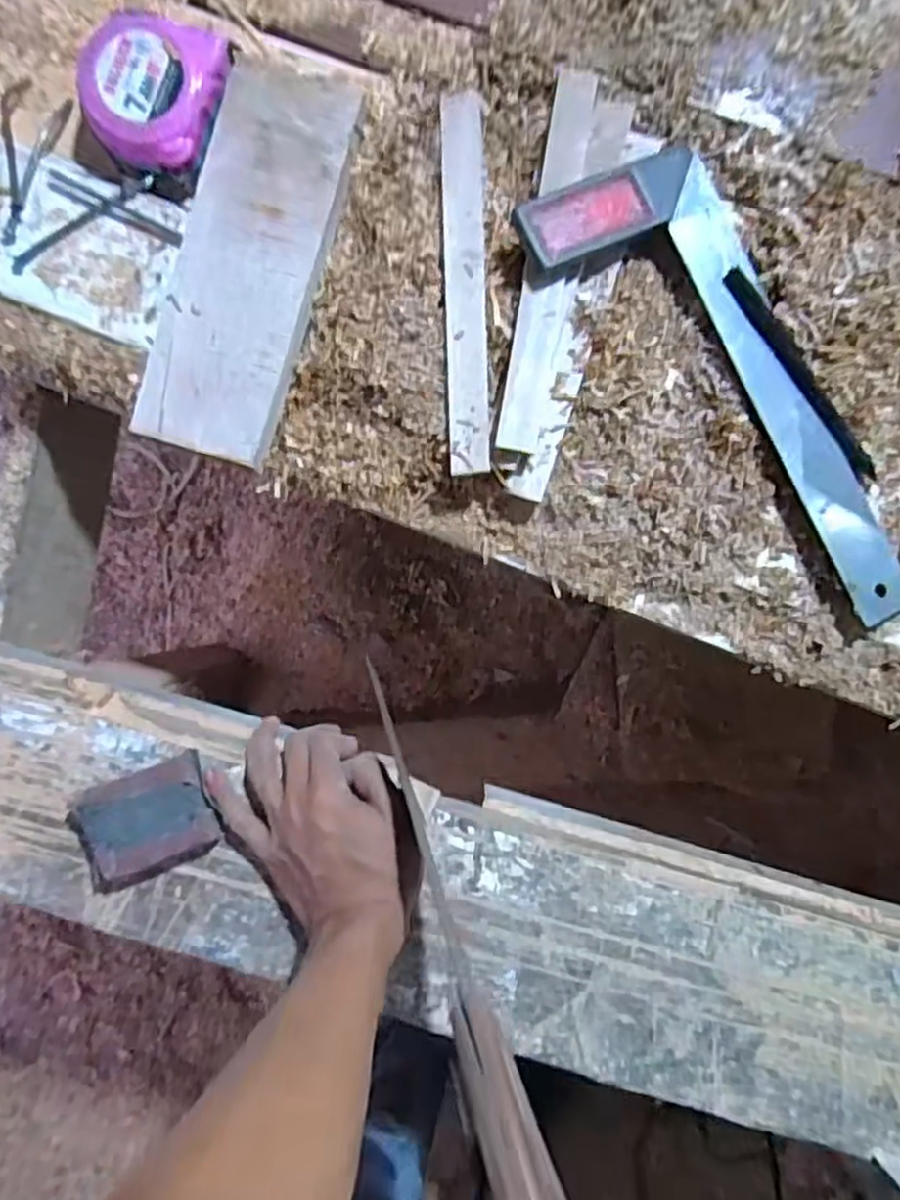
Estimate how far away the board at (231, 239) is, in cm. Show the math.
Endpoints: (306, 74), (194, 452)
Real span: about 23.3 cm
Span in the image = sqrt((306 - 194)^2 + (452 - 74)^2) = 394 px
Focal length: about 710 px
Distance from the camera = focal length * real span / span in the image = 710 * 23.3 / 394 = 42.0 cm
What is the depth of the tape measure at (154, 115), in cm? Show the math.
Endpoints: (170, 19), (120, 171)
Real span: about 9.5 cm
Span in the image = sqrt((170 - 120)^2 + (171 - 19)^2) = 160 px
Distance from the camera = focal length * real span / span in the image = 710 * 9.5 / 160 = 42.2 cm
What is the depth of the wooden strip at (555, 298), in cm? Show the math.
Endpoints: (584, 73), (518, 456)
Real span: about 22.8 cm
Span in the image = sqrt((584 - 518)^2 + (456 - 73)^2) = 389 px
Distance from the camera = focal length * real span / span in the image = 710 * 22.8 / 389 = 41.6 cm
